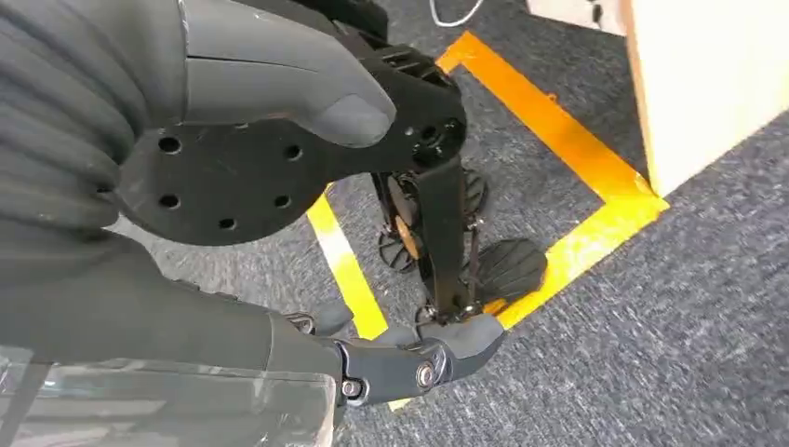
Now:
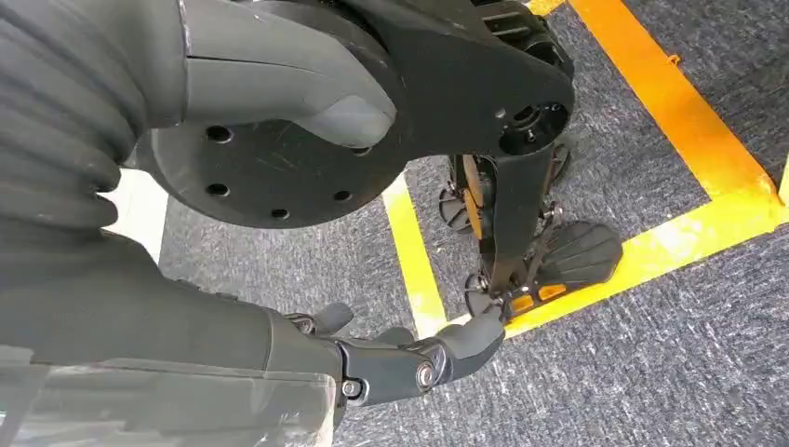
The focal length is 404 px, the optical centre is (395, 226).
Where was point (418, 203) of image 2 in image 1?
[359, 253]
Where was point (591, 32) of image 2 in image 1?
[484, 84]
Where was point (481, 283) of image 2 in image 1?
[429, 311]
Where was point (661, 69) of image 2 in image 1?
[545, 106]
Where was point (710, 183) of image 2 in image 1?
[601, 190]
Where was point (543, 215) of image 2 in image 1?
[468, 227]
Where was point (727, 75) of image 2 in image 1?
[594, 105]
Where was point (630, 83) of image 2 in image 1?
[523, 120]
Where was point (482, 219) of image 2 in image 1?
[415, 239]
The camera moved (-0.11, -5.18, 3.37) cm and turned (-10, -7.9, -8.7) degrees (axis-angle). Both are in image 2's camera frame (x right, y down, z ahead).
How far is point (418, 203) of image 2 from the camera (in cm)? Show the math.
In image 1: (359, 253)
Lens distortion: small
Corrected for the turn = (359, 253) rotated by (10, 7.9, 8.7) degrees = (416, 181)
Disparity in y = 181 - 203 = -22 px
Pixels from centre = 181 - 226 = -45 px
Depth = (focal length × move down - pixels from centre × move ahead) / disparity = (404 × (-5.18) - (-45) × 3.37) / (-22) = (-2092.72 - (-151.65)) / (-22) = -1941.07 / (-22) = 88.2 cm
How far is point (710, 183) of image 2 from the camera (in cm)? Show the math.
In image 1: (601, 190)
Lens distortion: small
Corrected for the turn = (601, 190) rotated by (10, 7.9, 8.7) degrees = (693, 151)
Disparity in y = 151 - 183 = -32 px
Pixels from centre = 151 - 226 = -75 px
Depth = (focal length × move down - pixels from centre × move ahead) / disparity = (404 × (-5.18) - (-75) × 3.37) / (-32) = (-2092.72 - (-252.75)) / (-32) = -1839.97 / (-32) = 57.5 cm
